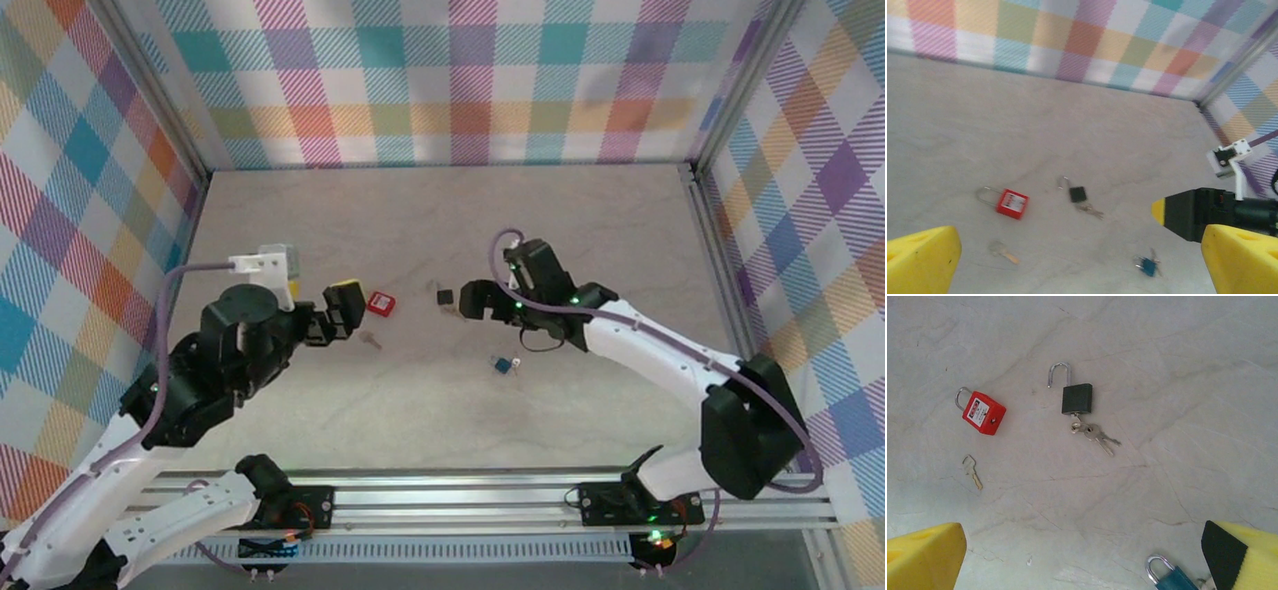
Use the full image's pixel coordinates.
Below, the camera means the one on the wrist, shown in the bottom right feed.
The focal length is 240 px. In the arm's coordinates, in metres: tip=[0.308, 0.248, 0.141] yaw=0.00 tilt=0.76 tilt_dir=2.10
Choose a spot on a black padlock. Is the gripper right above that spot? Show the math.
Black padlock: at (1077, 398)
Going straight down, the gripper lands at: (1148, 508)
Gap right in the picture ≈ -0.060 m
Gap up in the picture ≈ 0.104 m
Picture right, in the arm's axes = (cos(yaw), sin(yaw)) = (cos(0.00), sin(0.00)) = (1.000, 0.000)
Picture up, in the arm's axes = (-sin(yaw), cos(yaw)) = (0.000, 1.000)
Move = gap right · picture right + gap up · picture up = -0.060 · (1.000, 0.000) + 0.104 · (0.000, 1.000) = (-0.060, 0.104) m
Target = tip + move = (0.308, 0.248) + (-0.060, 0.104) = (0.248, 0.352) m
Length of the move = √((-0.060)² + 0.104²) = 0.120 m
Lined up (within 0.02 m)? 0.120 ≥ 0.02, so no
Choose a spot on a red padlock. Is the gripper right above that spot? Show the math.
Red padlock: at (983, 412)
Going straight down, the gripper lands at: (1148, 508)
Gap right in the picture ≈ -0.181 m
Gap up in the picture ≈ 0.106 m
Picture right, in the arm's axes = (cos(yaw), sin(yaw)) = (cos(0.00), sin(0.00)) = (1.000, 0.000)
Picture up, in the arm's axes = (-sin(yaw), cos(yaw)) = (0.000, 1.000)
Move = gap right · picture right + gap up · picture up = -0.181 · (1.000, 0.000) + 0.106 · (0.000, 1.000) = (-0.181, 0.106) m
Target = tip + move = (0.308, 0.248) + (-0.181, 0.106) = (0.127, 0.354) m
Length of the move = √((-0.181)² + 0.106²) = 0.210 m
Lined up (within 0.02 m)? 0.210 ≥ 0.02, so no
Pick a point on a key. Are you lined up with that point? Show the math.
Key: at (972, 471)
Going straight down, the gripper lands at: (1148, 508)
Gap right in the picture ≈ -0.221 m
Gap up in the picture ≈ 0.040 m
Picture right, in the arm's axes = (cos(yaw), sin(yaw)) = (cos(0.00), sin(0.00)) = (1.000, 0.000)
Picture up, in the arm's axes = (-sin(yaw), cos(yaw)) = (0.000, 1.000)
Move = gap right · picture right + gap up · picture up = -0.221 · (1.000, 0.000) + 0.040 · (0.000, 1.000) = (-0.221, 0.040) m
Target = tip + move = (0.308, 0.248) + (-0.221, 0.040) = (0.087, 0.288) m
Length of the move = √((-0.221)² + 0.040²) = 0.225 m
Lined up (within 0.02 m)? 0.225 ≥ 0.02, so no
